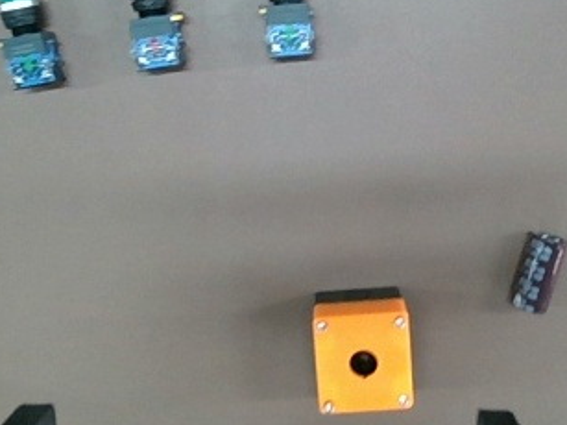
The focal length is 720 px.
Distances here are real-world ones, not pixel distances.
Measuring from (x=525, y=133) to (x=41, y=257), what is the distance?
0.41 meters

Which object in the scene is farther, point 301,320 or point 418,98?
point 301,320

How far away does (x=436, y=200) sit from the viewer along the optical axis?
1.911 feet

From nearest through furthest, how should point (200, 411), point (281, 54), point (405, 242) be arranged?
1. point (281, 54)
2. point (405, 242)
3. point (200, 411)

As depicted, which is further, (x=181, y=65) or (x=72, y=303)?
(x=72, y=303)

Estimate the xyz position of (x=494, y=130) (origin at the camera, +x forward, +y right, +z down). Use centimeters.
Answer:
(56.6, 17.0, -6.6)

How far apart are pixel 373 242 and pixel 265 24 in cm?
19.8

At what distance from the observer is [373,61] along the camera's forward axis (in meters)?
0.56

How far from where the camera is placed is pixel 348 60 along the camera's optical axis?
0.56 meters

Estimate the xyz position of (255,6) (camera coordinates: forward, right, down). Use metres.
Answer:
(0.556, -0.022, -0.162)

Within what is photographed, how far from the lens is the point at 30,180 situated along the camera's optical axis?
0.60m

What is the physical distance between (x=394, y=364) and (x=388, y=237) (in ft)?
0.34

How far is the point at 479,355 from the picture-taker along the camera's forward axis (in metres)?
0.61

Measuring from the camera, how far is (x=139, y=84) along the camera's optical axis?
1.888 ft

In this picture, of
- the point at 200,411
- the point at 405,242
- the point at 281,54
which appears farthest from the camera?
the point at 200,411

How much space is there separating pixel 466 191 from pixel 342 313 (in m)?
0.14

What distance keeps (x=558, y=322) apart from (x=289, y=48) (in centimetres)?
32.2

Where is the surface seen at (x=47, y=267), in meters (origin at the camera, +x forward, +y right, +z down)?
(0.615, -0.198, 0.045)

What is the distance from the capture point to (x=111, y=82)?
57.6cm

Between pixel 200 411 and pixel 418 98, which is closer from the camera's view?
pixel 418 98

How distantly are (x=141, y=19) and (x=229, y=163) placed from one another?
132mm

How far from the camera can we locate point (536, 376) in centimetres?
61.2

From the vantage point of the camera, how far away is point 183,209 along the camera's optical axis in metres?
0.60
